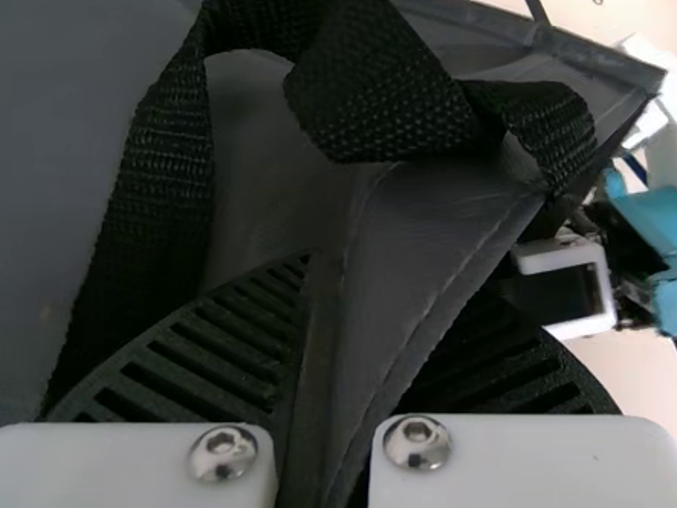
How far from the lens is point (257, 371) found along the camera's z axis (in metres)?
0.10

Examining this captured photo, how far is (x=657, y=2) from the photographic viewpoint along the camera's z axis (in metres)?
0.59

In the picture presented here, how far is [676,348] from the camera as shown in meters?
0.46

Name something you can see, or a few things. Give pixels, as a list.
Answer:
- bag [0,208]

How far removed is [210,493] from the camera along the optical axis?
6.8 centimetres

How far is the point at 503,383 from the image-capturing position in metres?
0.09

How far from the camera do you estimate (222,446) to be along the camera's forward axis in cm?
7.5

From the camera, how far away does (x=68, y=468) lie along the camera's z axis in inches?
2.80

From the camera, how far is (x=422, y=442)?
0.232 feet
